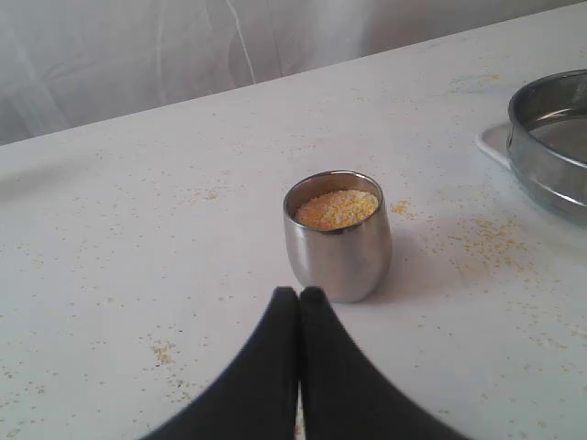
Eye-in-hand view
What about the small steel cup at x=339, y=253, within 30 cm of the jaw tips? Write 1 for yes and 0 for no. 1
What about the grains at x=336, y=208, within 32 cm of the jaw tips? Write 1 for yes and 0 for no. 1
